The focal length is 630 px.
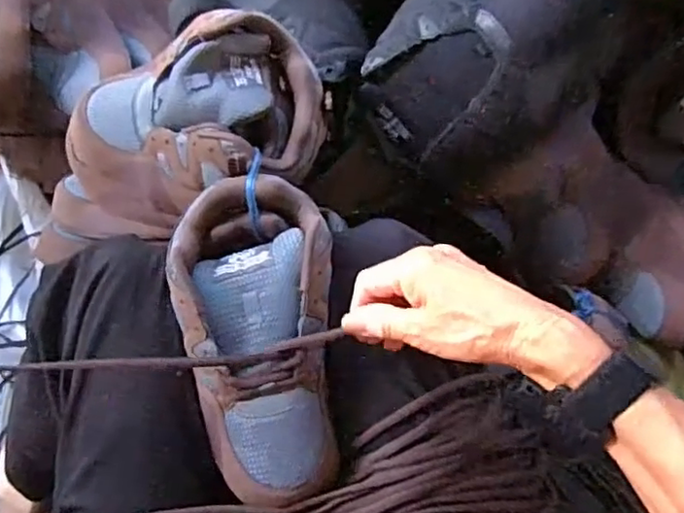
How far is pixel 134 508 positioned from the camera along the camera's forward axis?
38.4cm

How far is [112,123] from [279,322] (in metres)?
0.229

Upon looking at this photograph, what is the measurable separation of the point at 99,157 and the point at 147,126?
0.051 meters

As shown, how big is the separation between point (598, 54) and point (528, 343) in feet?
1.262

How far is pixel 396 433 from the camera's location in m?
0.414

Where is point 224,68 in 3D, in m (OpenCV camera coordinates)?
(-0.090, -0.137, 0.486)

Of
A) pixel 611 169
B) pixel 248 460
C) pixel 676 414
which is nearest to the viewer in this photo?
pixel 676 414

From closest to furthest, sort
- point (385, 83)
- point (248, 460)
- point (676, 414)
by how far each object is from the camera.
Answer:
1. point (676, 414)
2. point (248, 460)
3. point (385, 83)

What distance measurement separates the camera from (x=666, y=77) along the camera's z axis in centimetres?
75.0

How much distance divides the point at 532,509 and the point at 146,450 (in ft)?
0.811

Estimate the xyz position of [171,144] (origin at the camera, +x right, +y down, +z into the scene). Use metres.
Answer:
(-0.133, -0.085, 0.488)

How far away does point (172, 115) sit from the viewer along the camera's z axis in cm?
48.8

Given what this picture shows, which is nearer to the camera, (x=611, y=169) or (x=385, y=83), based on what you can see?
(x=385, y=83)

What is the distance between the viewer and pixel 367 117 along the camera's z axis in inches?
23.98

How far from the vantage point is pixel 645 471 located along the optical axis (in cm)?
31.6

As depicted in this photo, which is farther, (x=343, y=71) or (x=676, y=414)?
(x=343, y=71)

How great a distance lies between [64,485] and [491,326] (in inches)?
11.91

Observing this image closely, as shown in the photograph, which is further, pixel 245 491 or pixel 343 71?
pixel 343 71

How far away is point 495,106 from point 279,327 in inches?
12.02

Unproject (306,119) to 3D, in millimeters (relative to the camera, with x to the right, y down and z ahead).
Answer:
(-29, -97, 482)

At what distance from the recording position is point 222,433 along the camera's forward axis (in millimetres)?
405

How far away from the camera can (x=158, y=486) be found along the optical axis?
39.5 cm

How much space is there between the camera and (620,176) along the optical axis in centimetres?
72.0
